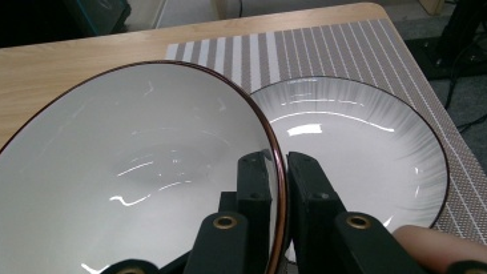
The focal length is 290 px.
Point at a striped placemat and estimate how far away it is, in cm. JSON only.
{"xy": [357, 51], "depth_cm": 35.1}
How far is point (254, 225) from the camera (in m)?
0.077
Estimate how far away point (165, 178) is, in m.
0.175
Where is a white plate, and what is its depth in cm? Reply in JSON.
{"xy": [338, 120], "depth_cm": 27.2}
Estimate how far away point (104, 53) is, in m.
0.421
